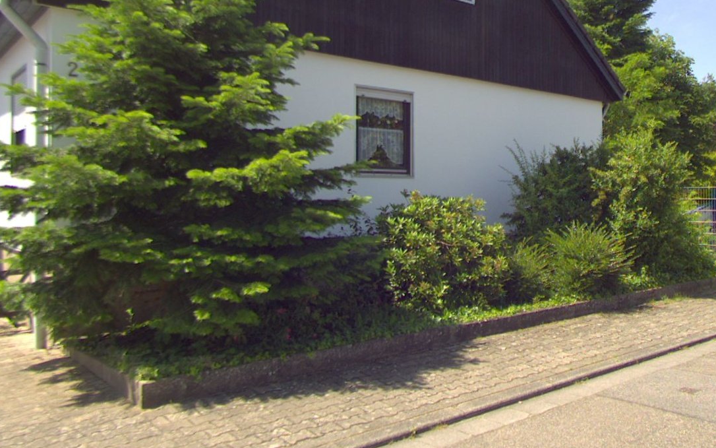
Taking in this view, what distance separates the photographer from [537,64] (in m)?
11.4

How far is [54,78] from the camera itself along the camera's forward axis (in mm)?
6038

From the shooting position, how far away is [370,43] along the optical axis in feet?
30.8

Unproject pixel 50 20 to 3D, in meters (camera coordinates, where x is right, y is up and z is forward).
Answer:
(-3.21, 2.08, 7.37)

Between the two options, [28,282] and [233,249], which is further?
[28,282]

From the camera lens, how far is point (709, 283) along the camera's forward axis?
9.72 meters

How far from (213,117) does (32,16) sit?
3.82 meters

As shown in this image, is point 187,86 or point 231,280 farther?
point 187,86

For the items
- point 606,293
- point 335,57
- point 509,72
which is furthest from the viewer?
point 509,72

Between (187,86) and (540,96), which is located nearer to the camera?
(187,86)

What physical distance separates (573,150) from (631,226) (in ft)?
5.27

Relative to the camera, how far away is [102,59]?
6.44 m

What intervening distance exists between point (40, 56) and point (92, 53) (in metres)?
1.95

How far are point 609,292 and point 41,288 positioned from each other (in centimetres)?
635

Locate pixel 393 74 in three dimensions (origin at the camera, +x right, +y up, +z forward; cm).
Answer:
(56, 216, 982)

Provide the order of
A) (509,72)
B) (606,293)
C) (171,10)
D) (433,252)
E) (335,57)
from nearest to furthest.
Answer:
(171,10), (433,252), (606,293), (335,57), (509,72)

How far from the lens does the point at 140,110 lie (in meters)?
6.12

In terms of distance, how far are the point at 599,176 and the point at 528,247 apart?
185 cm

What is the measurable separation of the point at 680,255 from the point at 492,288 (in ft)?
13.2

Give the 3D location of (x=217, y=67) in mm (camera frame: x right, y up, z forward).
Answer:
(-1267, 1385, 6197)

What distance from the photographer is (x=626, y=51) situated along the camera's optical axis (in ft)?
65.9

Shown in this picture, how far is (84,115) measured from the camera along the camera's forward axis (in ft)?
18.9

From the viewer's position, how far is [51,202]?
5688 millimetres
